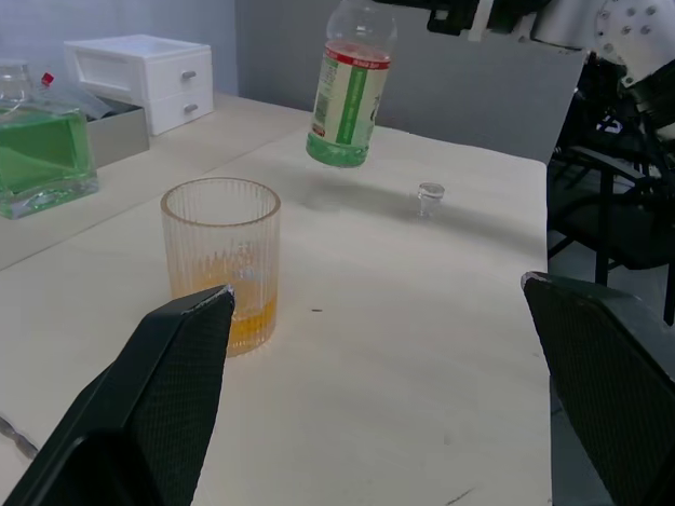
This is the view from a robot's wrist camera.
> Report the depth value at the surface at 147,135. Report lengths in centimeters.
About 53.8 centimeters from the camera.
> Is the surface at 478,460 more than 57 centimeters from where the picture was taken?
No.
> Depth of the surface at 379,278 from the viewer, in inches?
Estimated at 14.2 inches.
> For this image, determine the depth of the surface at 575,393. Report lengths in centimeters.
The camera is 7.9 centimeters from the surface at 575,393.
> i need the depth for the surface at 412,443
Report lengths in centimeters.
That's 23.2 centimeters.
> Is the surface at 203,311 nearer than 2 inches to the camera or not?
No.
